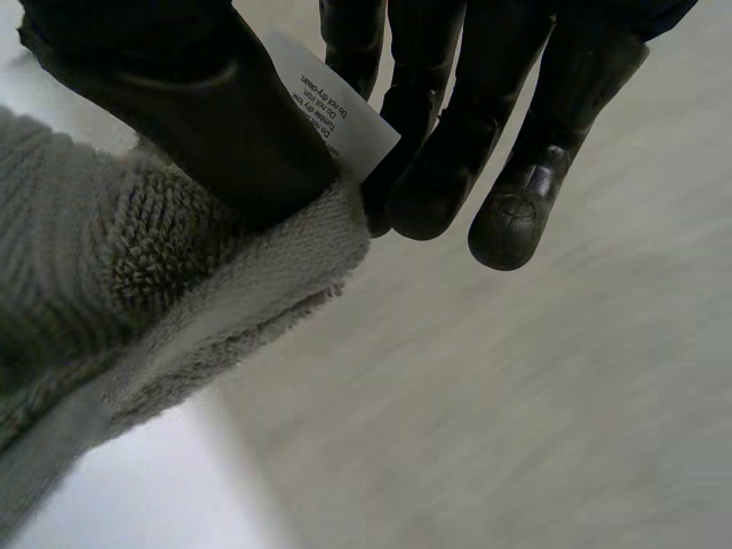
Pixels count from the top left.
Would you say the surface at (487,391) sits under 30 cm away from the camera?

No.

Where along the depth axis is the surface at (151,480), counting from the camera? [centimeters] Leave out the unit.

45.4

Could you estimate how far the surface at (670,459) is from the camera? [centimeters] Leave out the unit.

48.9

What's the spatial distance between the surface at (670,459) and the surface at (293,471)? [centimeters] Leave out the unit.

43.4

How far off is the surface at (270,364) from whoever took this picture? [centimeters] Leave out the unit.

59.6

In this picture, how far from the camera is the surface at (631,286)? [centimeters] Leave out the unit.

52.9

